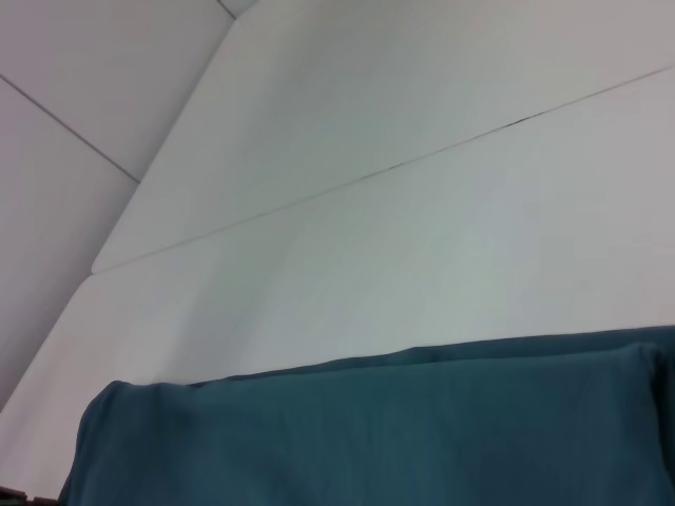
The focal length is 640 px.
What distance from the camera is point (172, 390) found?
53.7 cm

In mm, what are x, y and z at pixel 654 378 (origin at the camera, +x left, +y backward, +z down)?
(-125, -261, 50)

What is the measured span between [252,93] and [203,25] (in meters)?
0.346

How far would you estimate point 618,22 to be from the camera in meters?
0.447

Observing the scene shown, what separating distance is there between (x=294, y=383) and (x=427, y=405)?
117mm

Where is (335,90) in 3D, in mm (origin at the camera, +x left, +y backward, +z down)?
(9, -714, -185)

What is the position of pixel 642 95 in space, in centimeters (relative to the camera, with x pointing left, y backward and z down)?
(-18.1, -39.1, -9.7)

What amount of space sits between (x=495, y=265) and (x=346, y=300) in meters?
0.124

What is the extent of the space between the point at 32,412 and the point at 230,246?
1.101ft

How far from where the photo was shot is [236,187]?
0.747 metres

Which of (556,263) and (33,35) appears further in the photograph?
(33,35)

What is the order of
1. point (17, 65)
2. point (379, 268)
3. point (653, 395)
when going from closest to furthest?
point (653, 395) → point (379, 268) → point (17, 65)

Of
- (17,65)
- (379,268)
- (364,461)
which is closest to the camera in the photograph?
(364,461)

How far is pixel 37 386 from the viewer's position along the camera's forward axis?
80.8 cm

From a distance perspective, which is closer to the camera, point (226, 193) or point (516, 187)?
point (516, 187)

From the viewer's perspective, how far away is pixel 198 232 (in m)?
0.743

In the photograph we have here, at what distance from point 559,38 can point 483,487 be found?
34.6cm

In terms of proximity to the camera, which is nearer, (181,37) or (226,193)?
(226,193)

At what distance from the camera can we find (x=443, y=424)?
0.320 metres

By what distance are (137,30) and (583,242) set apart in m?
0.942

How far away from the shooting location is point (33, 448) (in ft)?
2.296

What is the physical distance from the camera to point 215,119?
95.7 centimetres

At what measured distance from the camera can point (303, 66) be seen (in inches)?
32.70
